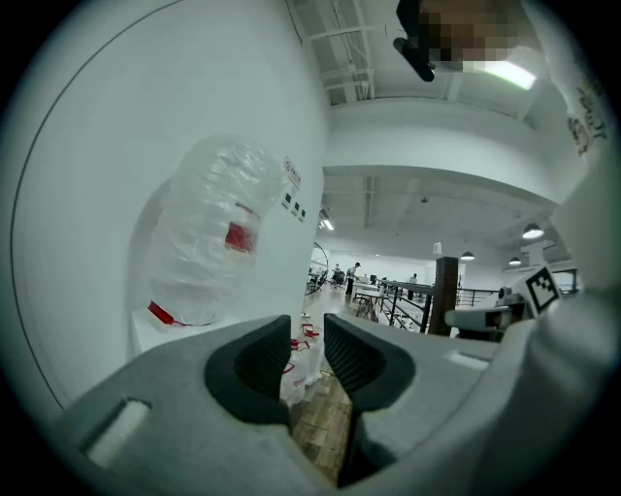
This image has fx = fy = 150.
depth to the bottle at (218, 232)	0.26 metres.
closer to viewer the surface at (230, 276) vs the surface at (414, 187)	The surface at (230, 276).
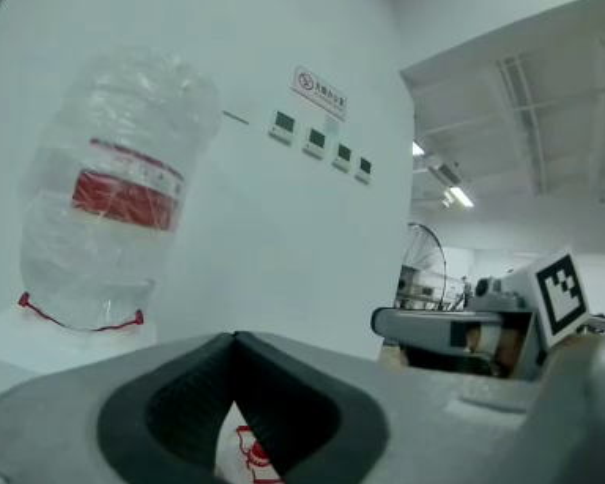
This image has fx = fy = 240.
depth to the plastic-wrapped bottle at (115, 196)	0.24 metres.
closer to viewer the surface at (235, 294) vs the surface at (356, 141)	The surface at (235, 294).
